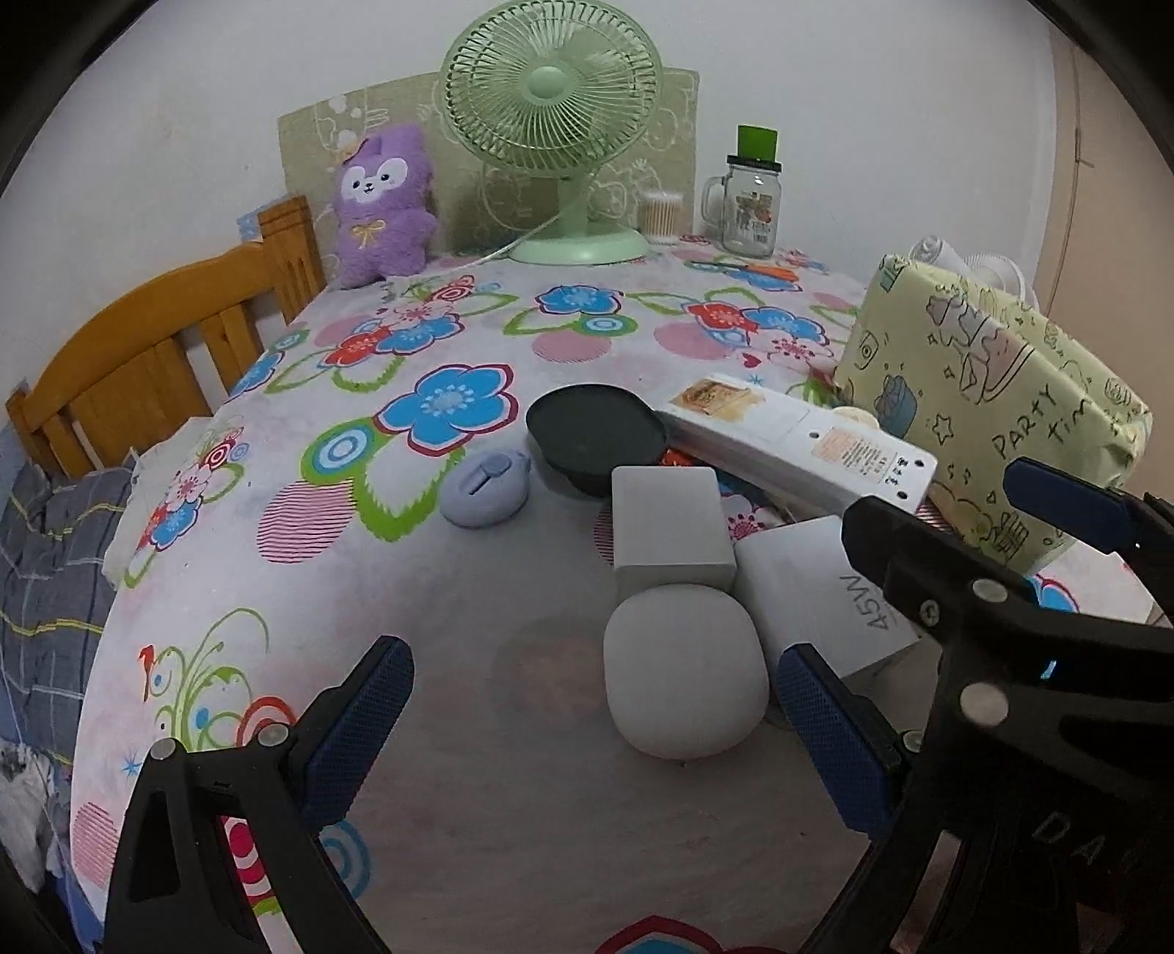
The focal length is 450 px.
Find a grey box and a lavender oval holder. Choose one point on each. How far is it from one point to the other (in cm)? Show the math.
Grey box: at (672, 524), depth ~ 14.5 cm
Lavender oval holder: at (489, 487), depth ~ 18.0 cm
Offset in the image plane ~ 6.9 cm
Depth offset = 18.0 - 14.5 = 3.5 cm
Straight-line distance = sqrt(offset in the image plane**2 + depth offset**2) = sqrt(6.9**2 + 3.5**2) = 7.7 cm
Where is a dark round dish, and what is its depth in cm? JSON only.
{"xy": [596, 432], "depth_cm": 19.5}
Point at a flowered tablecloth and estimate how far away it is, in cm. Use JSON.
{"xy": [456, 639], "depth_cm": 14.3}
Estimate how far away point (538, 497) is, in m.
0.189
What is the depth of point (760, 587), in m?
0.129
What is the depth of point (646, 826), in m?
0.100
